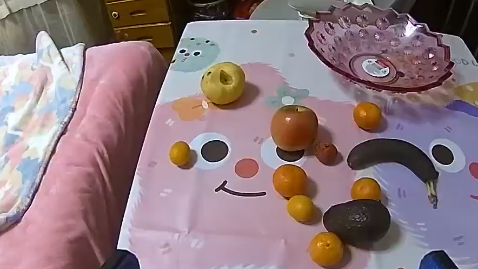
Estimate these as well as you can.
In this photo, the way the dark banana must go, left or right, to reach the yellow apple at (x=223, y=83) is left.
Sliding the dark avocado over to the yellow apple at (x=223, y=83) would move it in the image in this vertical direction: up.
The way the red apple at (x=293, y=128) must go, vertically in the frame, to land at the yellow apple at (x=223, y=83) is up.
Since the dark avocado won't move, the yellow apple at (x=223, y=83) must go to the right in the image to meet it.
direction to move the dark banana to reach the red apple at (x=293, y=128), left or right: left
Vertical direction in the photo, the yellow apple at (x=223, y=83) to the dark banana: down.
